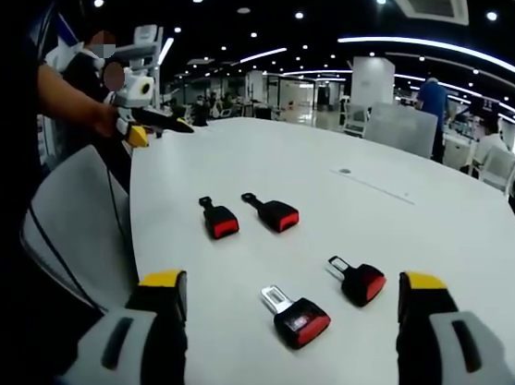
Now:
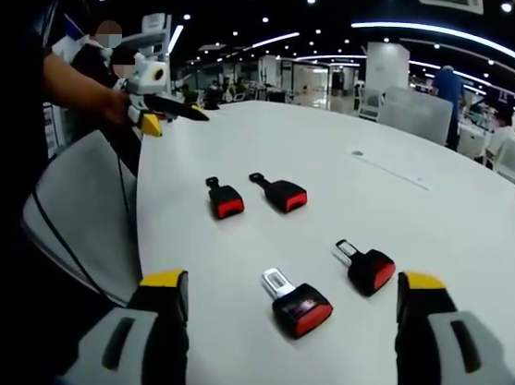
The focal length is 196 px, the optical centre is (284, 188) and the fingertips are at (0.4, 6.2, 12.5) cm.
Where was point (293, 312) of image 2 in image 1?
[294, 324]
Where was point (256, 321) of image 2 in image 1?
[257, 335]
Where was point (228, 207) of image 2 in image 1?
[224, 227]
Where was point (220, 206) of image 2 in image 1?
[216, 226]
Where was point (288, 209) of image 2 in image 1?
[281, 228]
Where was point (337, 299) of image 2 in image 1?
[333, 311]
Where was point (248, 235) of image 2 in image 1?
[244, 255]
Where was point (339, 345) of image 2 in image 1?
[338, 354]
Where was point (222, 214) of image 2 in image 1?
[218, 234]
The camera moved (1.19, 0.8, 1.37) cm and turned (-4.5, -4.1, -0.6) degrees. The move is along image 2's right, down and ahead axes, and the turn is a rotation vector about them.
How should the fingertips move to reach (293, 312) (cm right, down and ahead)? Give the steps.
Same point in image 1: (294, 324)
Lens distortion: large, but it mostly cancels out here
With the camera's turn undone = (294, 324) rotated by (4.5, 4.1, 0.6) degrees = (306, 303)
Parallax in x = 306 - 293 = 13 px
Pixels from centre = 306 - 284 = 22 px
Depth = (focal length * move right - pixels from centre * move ahead) / parallax = (196 * 1.19 - 22 * 1.37) / 13 = (233.24 - 30.14) / 13 = 203.1 / 13 = 15.6 cm
Right of the camera ~ 0.9 cm
Down from the camera ~ 11.6 cm
From the fingertips = (right, down, depth) - fingertips = (0.9, 11.6, 15.6) - (0.4, 6.2, 12.5) = (0.5, 5.4, 3.1) cm
If I closed now, would that point be between the fingertips? no
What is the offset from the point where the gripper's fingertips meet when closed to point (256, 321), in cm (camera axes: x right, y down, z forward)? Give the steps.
Same point in image 1: (257, 335)
Lens distortion: too large to triangulate
Depth by eye ~ 17.0 cm
Right of the camera ~ -2.9 cm
Down from the camera ~ 14.1 cm
From the fingertips = (right, down, depth) - fingertips = (-2.9, 14.1, 17.0) - (0.4, 6.2, 12.5) = (-3.3, 7.9, 4.5) cm
If I closed now, would that point be between the fingertips? no
